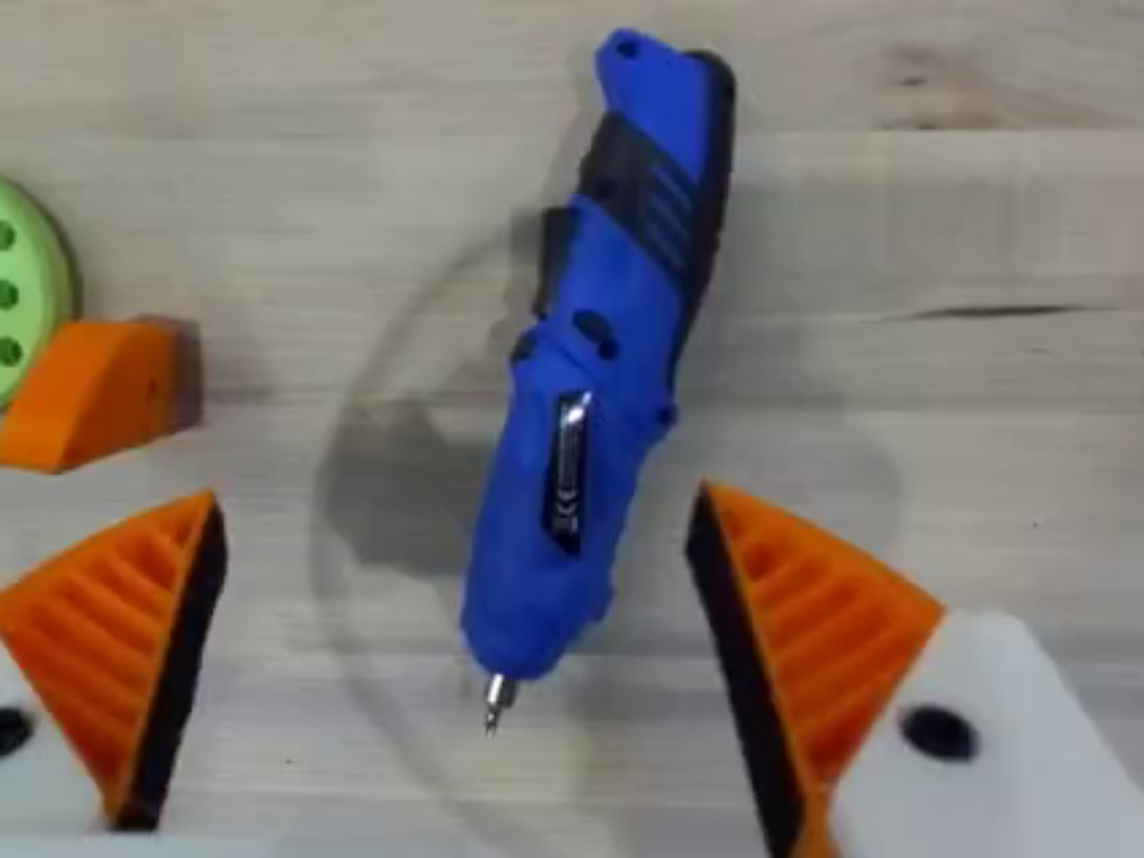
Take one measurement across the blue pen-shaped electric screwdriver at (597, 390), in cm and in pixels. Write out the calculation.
Real size ~ 5.2 cm
Edge pixels: (512, 369), (674, 409)
Size in the image = sqrt((674 - 512)**2 + (409 - 369)**2) = 167 px
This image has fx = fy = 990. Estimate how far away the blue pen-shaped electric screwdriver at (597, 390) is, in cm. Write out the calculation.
Depth = focal length * real size / size in the image = 990 * 5.2 / 167 = 30.8 cm
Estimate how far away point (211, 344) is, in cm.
34.8
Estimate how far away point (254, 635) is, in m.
0.363
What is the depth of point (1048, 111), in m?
0.318
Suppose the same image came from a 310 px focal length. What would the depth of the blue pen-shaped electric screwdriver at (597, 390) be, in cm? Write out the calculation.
Depth = focal length * real size / size in the image = 310 * 5.2 / 167 = 9.7 cm
